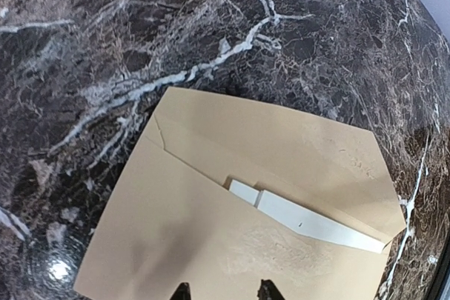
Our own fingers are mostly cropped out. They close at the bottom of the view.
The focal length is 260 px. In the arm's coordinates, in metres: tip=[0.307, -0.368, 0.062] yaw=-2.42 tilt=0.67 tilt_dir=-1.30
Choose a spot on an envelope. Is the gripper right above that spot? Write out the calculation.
Envelope: pixel (173, 227)
Where the gripper would land: (200, 267)
Gap right in the picture ≈ -0.015 m
Gap up in the picture ≈ 0.024 m
Picture right, in the arm's axes = (cos(yaw), sin(yaw)) = (cos(-2.42), sin(-2.42)) = (-0.751, -0.661)
Picture up, in the arm's axes = (-sin(yaw), cos(yaw)) = (0.661, -0.751)
Move = gap right · picture right + gap up · picture up = -0.015 · (-0.751, -0.661) + 0.024 · (0.661, -0.751) = (0.027, -0.008) m
Target = tip + move = (0.307, -0.368) + (0.027, -0.008) = (0.334, -0.376) m
Distance to move = √(0.027² + (-0.008)²) = 0.028 m
Lined up (within 0.02 m)? 0.028 ≥ 0.02, so no
